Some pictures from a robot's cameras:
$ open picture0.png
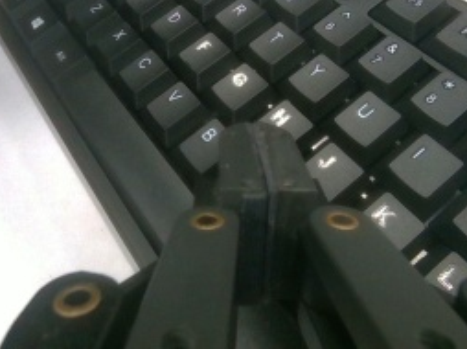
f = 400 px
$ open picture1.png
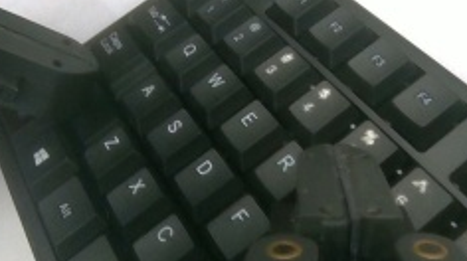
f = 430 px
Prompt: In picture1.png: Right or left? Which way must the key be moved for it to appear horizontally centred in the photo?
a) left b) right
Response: b

